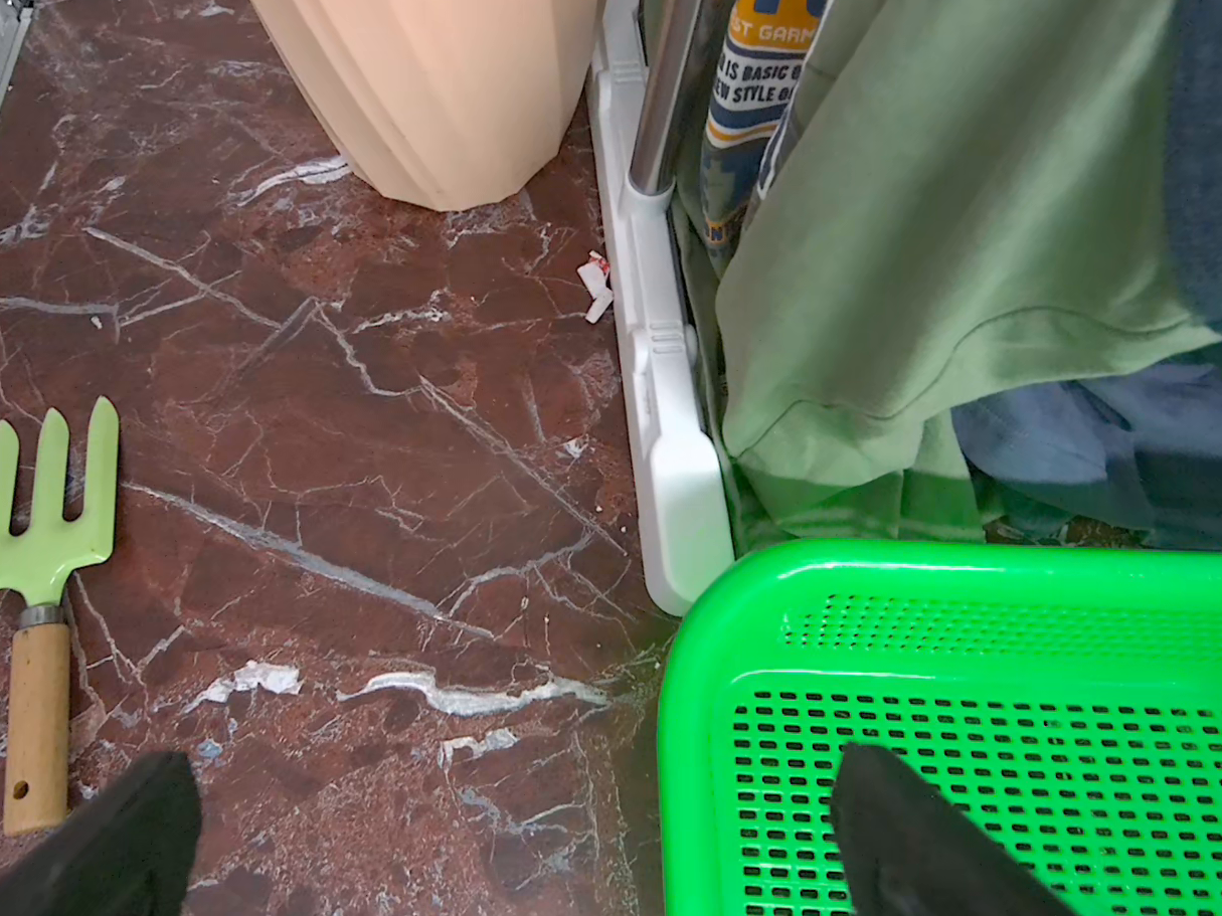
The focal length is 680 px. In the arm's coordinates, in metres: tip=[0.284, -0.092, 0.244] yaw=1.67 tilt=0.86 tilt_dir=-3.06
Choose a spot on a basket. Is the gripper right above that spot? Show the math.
Basket: at (1204, 729)
Where the gripper would land: (507, 727)
Offset right in the picture ≈ 0.319 m
Offset up in the picture ≈ -0.003 m
Picture right, in the arm's axes = (cos(yaw), sin(yaw)) = (cos(1.67), sin(1.67)) = (-0.099, 0.995)
Picture up, in the arm's axes = (-sin(yaw), cos(yaw)) = (-0.995, -0.099)
Move = offset right · picture right + offset up · picture up = 0.319 · (-0.099, 0.995) + (-0.003) · (-0.995, -0.099) = (-0.029, 0.318) m
Goal = tip + move = (0.284, -0.092) + (-0.029, 0.318) = (0.255, 0.226) m
Length of the move = √((-0.029)² + 0.318²) = 0.319 m
Lined up (within 0.02 m)? 0.319 ≥ 0.02, so no
